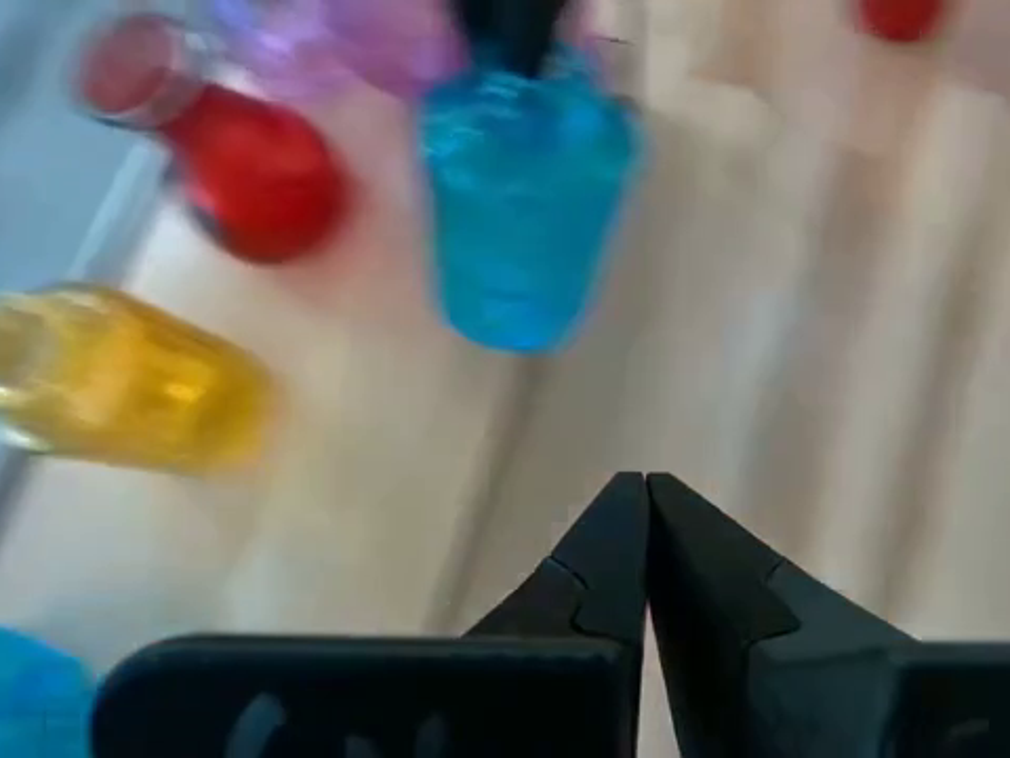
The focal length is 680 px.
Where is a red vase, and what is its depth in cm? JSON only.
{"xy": [264, 180], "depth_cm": 26.7}
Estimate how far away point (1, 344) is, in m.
0.205
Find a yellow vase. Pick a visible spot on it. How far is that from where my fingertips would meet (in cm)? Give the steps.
Where the fingertips would meet: at (652, 503), depth ≈ 11.0 cm
Yellow vase: at (110, 386), depth ≈ 22.2 cm
Ahead = object depth − fingertip depth = 22.2 − 11.0 = 11.2 cm
Right of the fingertips ≈ -16.8 cm
Down from the fingertips ≈ -1.8 cm
Total distance = √(ahead² + right² + down²) = √(11.2² + (-16.8)² + (-1.8)²) = 20.3 cm
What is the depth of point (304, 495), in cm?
28.4
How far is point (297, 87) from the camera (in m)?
0.317
